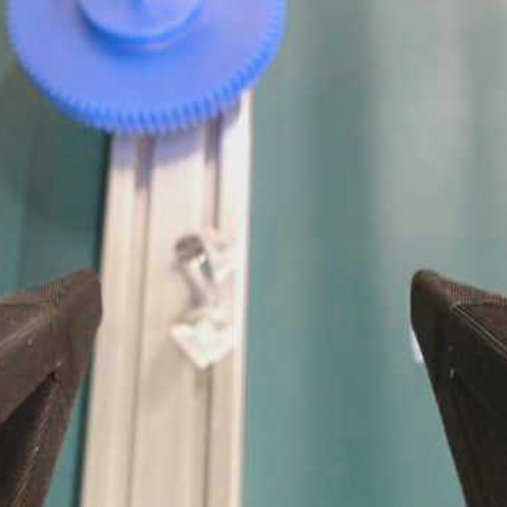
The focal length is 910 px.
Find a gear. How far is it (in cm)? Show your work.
Position in the image: (144, 22)
Opposite edges: (7, 26), (284, 26)
Span in pixels = 284 − 7 = 277 px
Real span ≈ 12.0 cm
Distance = focal length × real span / span in pixels = 910 × 12.0 / 277 = 39.4 cm
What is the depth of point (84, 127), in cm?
43.2
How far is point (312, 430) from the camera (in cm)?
37.7
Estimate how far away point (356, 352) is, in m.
0.388
